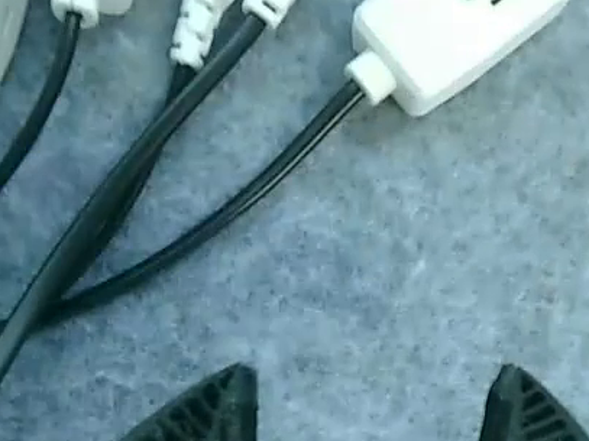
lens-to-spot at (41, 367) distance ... 5.9 inches
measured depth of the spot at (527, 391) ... 4.4 inches
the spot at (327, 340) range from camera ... 6.0 inches
